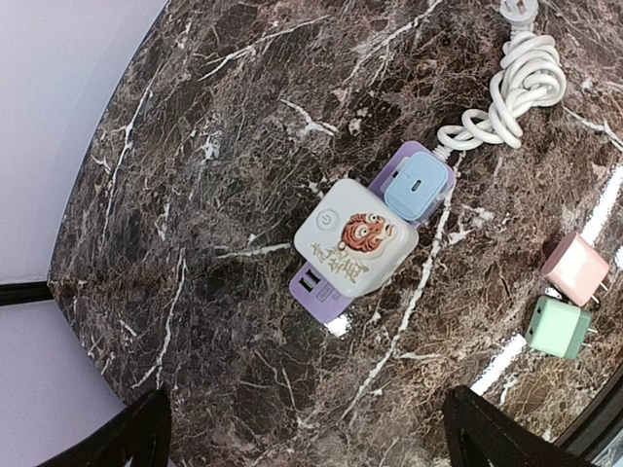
Operator: If a hook dragged the green plug at (559, 325) horizontally until it reached the nearer side edge of the picture, would it move right or left?
Robot: right
Operator: If the purple power strip tows the pink plug at (574, 268) behind it, which way is the pair heading in the image, right or left?
Robot: left
Operator: Name the side of the green plug at (559, 325) where the purple power strip isn't, right or left.
Robot: right
Operator: Would pushing the pink plug at (574, 268) toward the gripper mean moving it leftward in the camera's view?
Robot: yes
Operator: If the image were displayed upside down on a monitor, which of the pink plug at (574, 268) or the blue plug at (421, 185) would a viewer see further down the screen?
Robot: the blue plug
